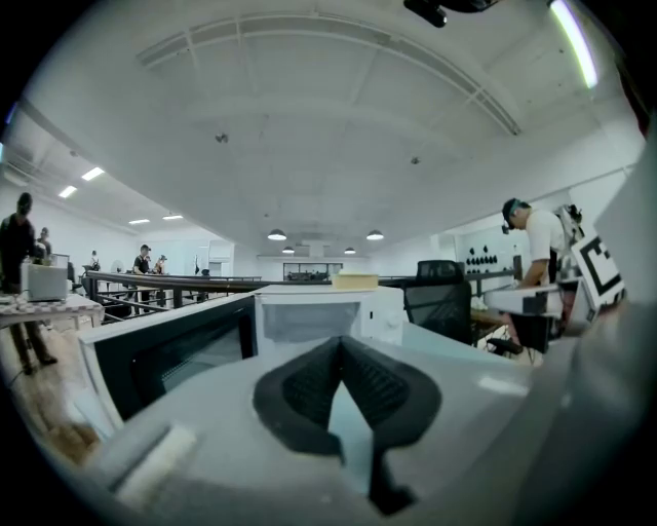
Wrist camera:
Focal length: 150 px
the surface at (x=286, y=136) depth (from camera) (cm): 225
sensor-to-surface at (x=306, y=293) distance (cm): 45
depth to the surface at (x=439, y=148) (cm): 233
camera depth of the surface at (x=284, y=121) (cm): 198
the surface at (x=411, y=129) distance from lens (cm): 210
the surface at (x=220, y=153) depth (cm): 219
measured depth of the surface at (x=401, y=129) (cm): 213
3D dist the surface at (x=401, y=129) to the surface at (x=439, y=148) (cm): 93
